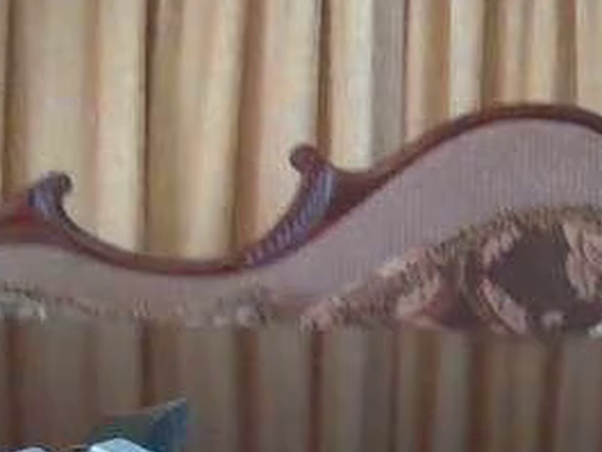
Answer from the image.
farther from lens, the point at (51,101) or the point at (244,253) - The point at (51,101)
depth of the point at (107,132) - 2.5 m
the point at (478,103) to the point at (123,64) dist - 1.0 m
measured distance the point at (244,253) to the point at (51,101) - 0.9 m
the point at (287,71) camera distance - 2.5 m
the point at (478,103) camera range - 2.5 m
